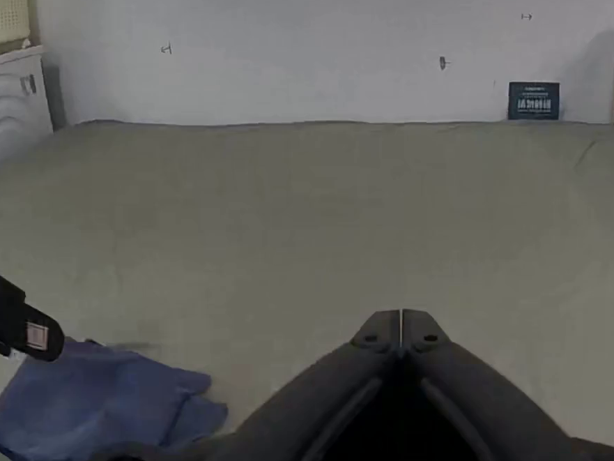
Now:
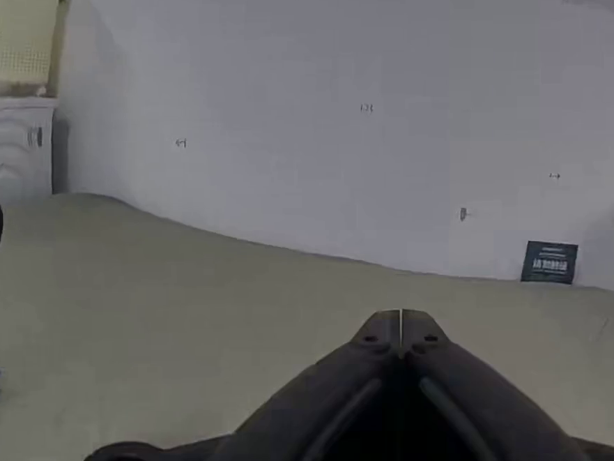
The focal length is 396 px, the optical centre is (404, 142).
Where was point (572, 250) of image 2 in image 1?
[554, 88]
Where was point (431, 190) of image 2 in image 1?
[407, 44]
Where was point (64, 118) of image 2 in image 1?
[52, 61]
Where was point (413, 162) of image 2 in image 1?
[387, 19]
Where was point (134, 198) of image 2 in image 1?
[131, 116]
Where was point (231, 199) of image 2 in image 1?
[221, 91]
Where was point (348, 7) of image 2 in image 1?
out of view
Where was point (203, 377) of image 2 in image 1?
[209, 224]
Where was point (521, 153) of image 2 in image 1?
out of view
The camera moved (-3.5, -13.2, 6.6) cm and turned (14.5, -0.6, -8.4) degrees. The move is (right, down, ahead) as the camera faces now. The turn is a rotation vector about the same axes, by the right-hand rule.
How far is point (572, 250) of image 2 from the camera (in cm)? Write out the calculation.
Match in image 1: (554, 88)
Lens distortion: too large to triangulate
Depth by eye ≈ 116.8 cm
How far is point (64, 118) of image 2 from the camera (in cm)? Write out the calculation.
Match in image 1: (52, 61)
Lens distortion: too large to triangulate
Depth by eye ≈ 126.7 cm
